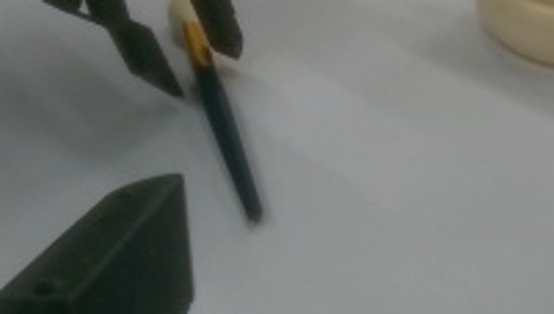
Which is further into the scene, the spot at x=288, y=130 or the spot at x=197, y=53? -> spot at x=197, y=53
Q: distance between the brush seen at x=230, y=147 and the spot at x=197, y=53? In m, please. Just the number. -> 0.074
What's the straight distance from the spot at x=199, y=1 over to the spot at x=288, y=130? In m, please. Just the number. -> 0.080
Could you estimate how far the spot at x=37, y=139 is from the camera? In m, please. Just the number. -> 0.308
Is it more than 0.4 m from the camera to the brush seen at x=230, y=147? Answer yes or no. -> no
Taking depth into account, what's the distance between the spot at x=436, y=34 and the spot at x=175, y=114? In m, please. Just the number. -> 0.138
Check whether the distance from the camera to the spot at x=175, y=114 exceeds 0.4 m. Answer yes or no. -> no
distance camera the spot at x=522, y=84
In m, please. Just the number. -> 0.262
